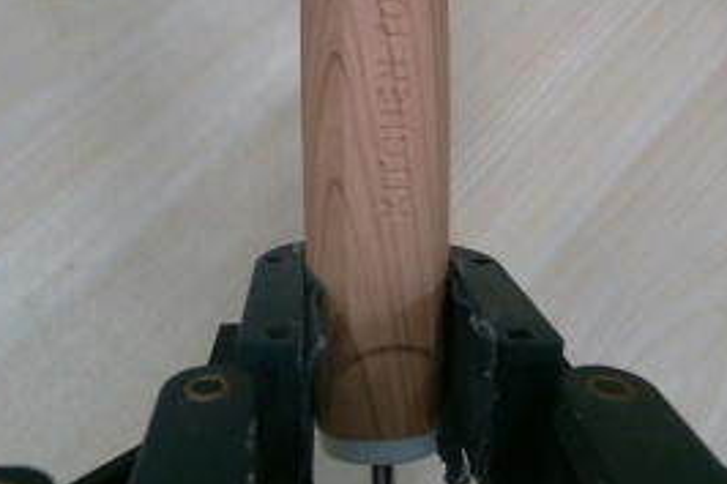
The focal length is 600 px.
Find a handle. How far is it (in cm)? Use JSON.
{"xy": [375, 39], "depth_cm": 8.9}
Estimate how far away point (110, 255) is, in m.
0.146
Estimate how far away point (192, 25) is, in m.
0.158
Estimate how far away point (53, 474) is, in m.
0.136
